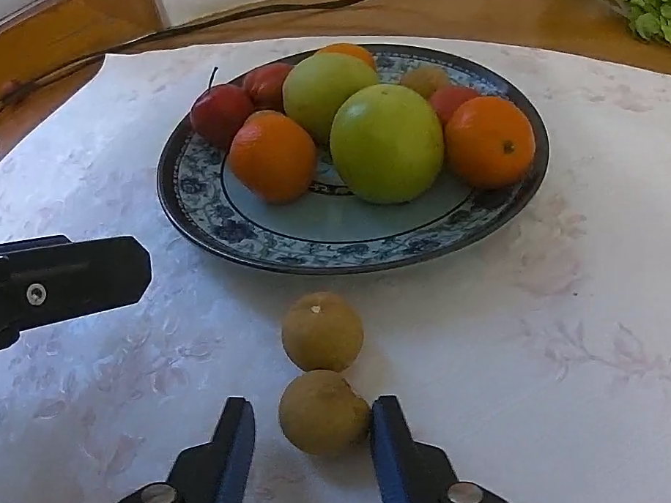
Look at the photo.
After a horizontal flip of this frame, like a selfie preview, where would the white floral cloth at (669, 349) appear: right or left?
left
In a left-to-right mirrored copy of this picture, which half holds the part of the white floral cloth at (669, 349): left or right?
left
